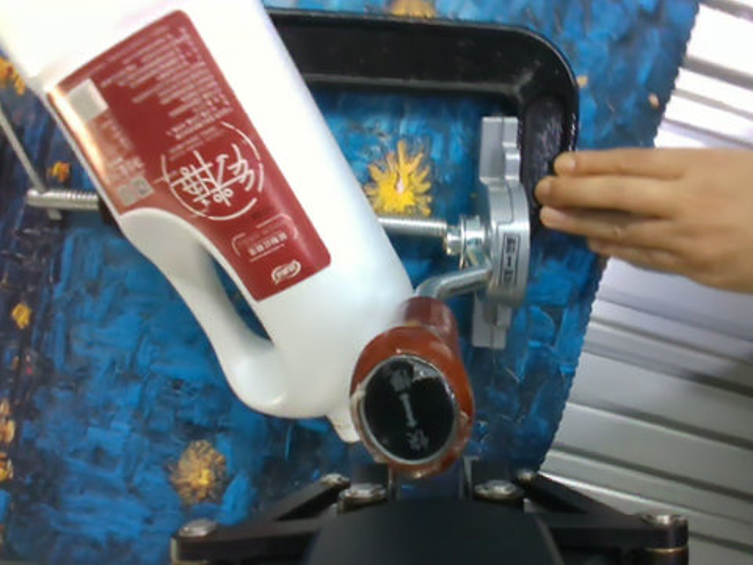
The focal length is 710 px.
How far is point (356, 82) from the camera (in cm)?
43.5
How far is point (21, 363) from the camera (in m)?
0.480
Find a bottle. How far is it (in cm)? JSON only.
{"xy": [165, 79], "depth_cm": 32.9}
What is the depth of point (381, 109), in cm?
45.2
